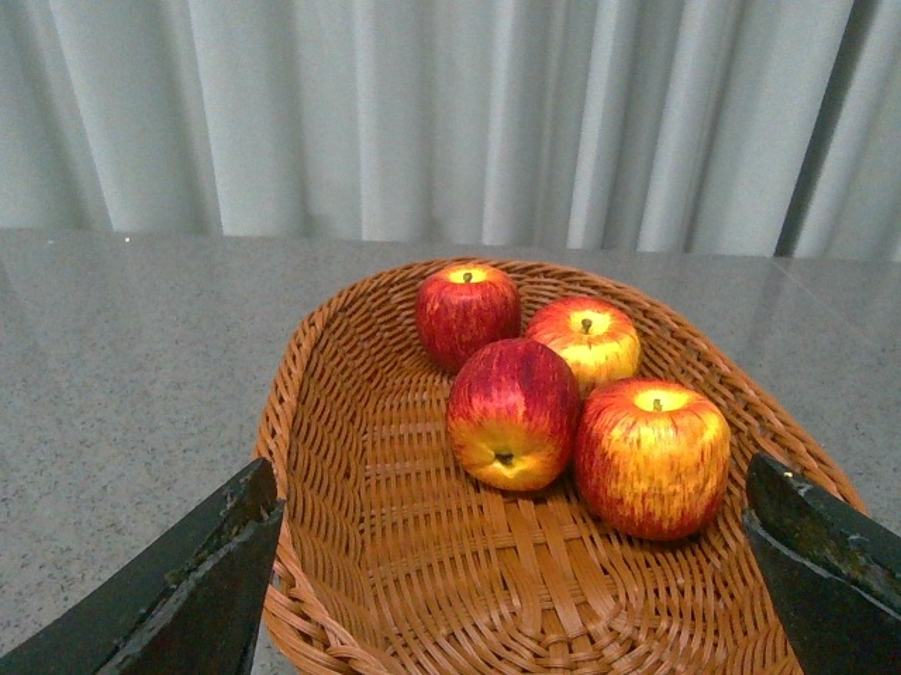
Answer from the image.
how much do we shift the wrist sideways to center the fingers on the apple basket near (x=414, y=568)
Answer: Maybe 1.0 inches to the left.
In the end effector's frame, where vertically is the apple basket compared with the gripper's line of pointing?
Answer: Looks like 5.4 inches down.
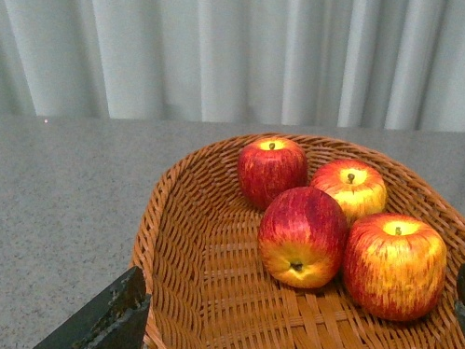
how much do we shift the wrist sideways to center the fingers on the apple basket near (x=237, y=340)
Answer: Maybe 1.0 inches to the left.
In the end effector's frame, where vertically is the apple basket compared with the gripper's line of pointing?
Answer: Looks like 5.4 inches down.
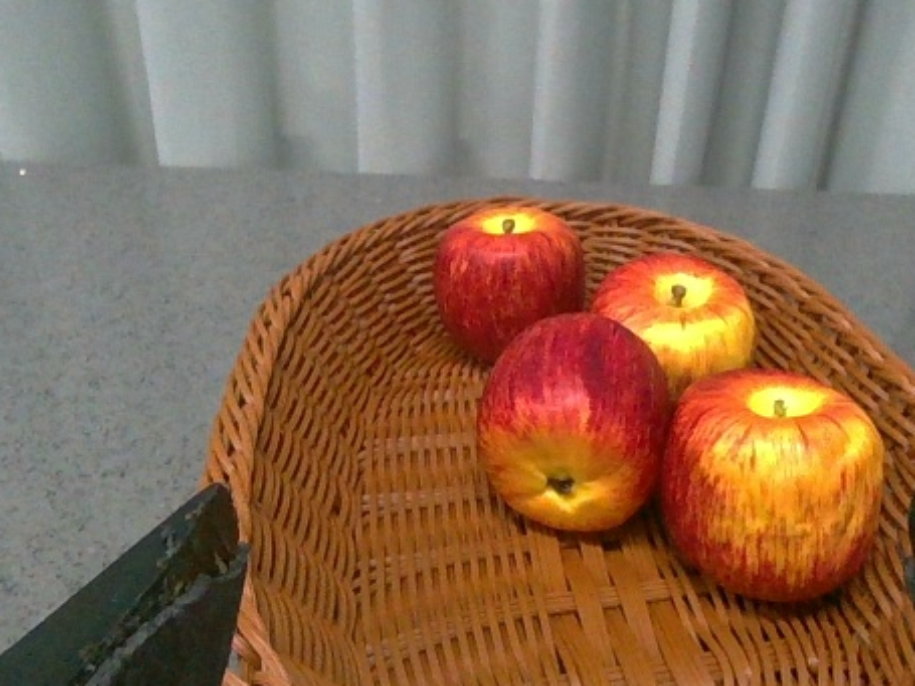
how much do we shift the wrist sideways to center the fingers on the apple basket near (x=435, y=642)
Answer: Maybe 1.0 inches to the left.
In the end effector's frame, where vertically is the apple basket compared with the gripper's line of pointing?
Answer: Looks like 5.4 inches down.
